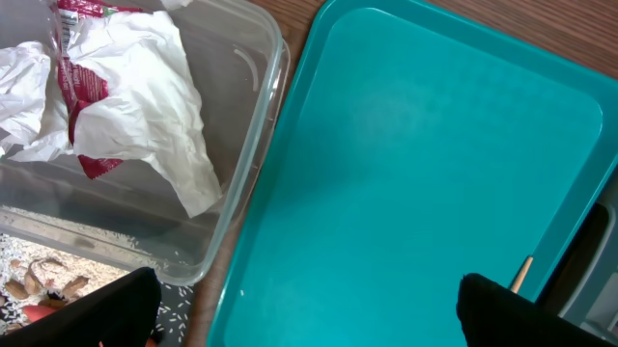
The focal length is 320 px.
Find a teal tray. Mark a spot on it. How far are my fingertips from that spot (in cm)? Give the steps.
Where the fingertips would meet: at (306, 284), depth ≈ 9.5 cm
Teal tray: at (415, 173), depth ≈ 30.1 cm
Ahead = object depth − fingertip depth = 30.1 − 9.5 = 20.6 cm
Right of the fingertips ≈ 10.3 cm
Down from the fingertips ≈ -3.4 cm
Distance = √(ahead² + right² + down²) = √(20.6² + 10.3² + (-3.4)²) = 23.3 cm
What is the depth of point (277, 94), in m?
0.281
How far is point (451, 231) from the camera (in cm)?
31.4
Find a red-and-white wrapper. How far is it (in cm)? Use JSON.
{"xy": [87, 87], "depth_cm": 23.8}
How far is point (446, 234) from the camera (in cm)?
31.5
